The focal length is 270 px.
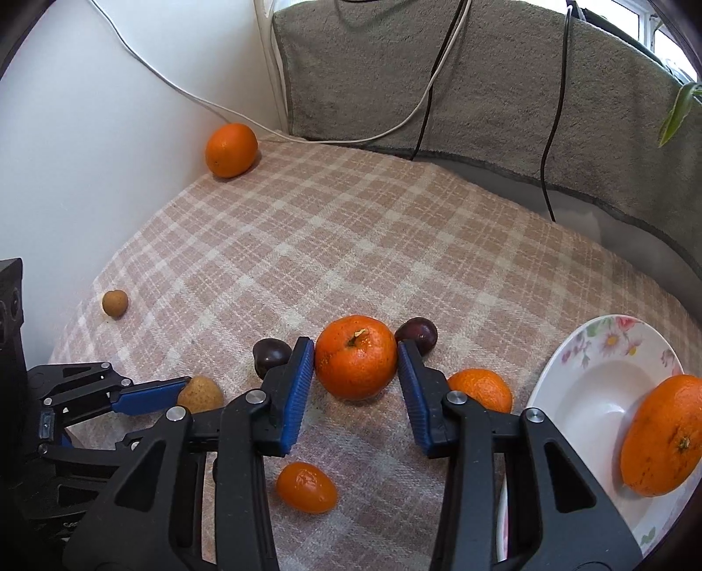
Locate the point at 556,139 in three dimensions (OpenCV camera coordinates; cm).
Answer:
(18.1, -12.2, 16.4)

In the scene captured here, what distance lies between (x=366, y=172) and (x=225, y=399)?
0.234m

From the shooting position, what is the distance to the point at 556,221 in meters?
0.214

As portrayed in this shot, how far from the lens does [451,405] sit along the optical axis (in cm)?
7.3

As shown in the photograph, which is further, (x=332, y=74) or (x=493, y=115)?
(x=332, y=74)

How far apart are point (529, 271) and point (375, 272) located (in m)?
0.116

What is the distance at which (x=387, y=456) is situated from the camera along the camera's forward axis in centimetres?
11.2

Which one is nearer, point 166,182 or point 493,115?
point 493,115

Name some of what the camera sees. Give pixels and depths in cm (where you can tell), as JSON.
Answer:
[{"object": "flowered white plate", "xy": [584, 387]}, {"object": "mandarin", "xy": [483, 389], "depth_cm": 9.9}, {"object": "small orange kumquat", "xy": [307, 488], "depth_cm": 8.8}, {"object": "grey towel-covered backrest", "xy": [443, 81], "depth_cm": 19.6}]

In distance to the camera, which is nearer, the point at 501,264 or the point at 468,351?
the point at 468,351

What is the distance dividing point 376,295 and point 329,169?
0.538 ft

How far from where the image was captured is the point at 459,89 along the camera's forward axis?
0.634 feet

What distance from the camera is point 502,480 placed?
0.299 ft

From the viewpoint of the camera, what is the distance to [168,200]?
0.277 metres

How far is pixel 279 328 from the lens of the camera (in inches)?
6.40

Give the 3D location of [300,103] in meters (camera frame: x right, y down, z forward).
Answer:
(-0.072, -0.239, 0.312)

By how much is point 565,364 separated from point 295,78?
40.6 centimetres

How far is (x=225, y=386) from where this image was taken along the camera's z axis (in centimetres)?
13.9
